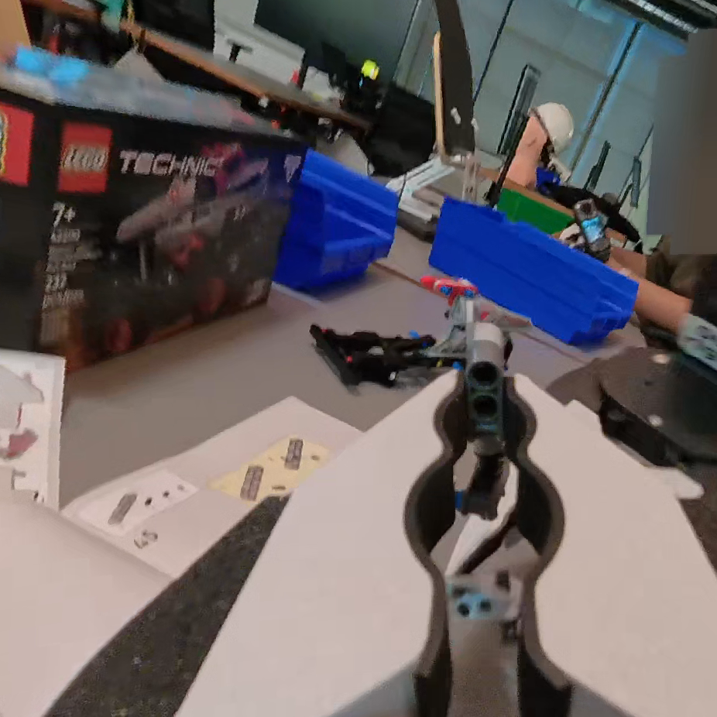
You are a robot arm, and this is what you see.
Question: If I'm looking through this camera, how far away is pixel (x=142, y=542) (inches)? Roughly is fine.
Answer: Approximately 11 inches.

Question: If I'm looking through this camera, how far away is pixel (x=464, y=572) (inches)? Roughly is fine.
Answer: Approximately 8 inches.

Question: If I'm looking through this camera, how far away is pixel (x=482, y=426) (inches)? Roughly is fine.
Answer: Approximately 5 inches.

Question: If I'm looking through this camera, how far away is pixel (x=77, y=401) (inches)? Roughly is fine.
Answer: Approximately 14 inches.

